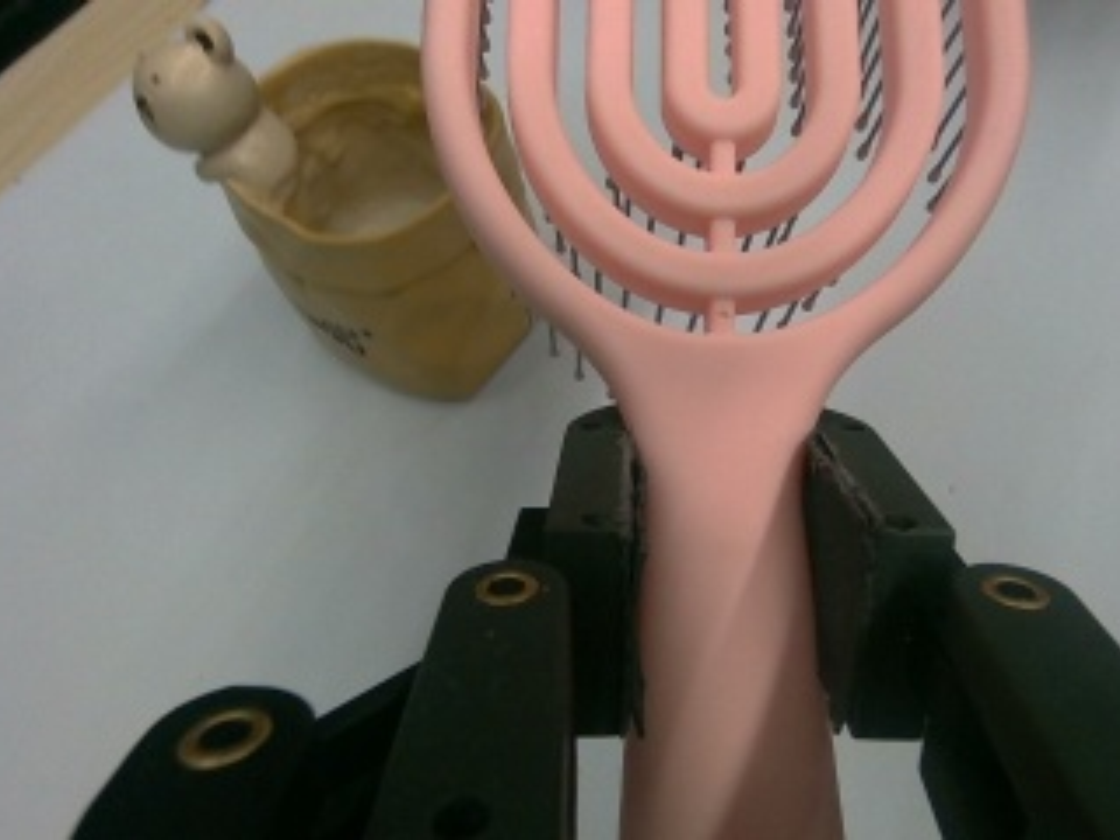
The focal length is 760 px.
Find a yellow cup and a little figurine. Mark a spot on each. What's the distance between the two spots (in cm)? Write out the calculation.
Yellow cup: pixel (404, 299), depth ~ 19.5 cm
Little figurine: pixel (197, 96), depth ~ 17.2 cm
Offset across the image ~ 5.9 cm
Depth offset = 19.5 - 17.2 = 2.3 cm
Straight-line distance = sqrt(offset across the image**2 + depth offset**2) = sqrt(5.9**2 + 2.3**2) = 6.3 cm
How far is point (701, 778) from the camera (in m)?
0.071
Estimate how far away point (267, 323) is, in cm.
26.3
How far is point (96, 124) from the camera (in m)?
0.318
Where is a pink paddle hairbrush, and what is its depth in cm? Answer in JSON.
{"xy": [733, 484], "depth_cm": 7.8}
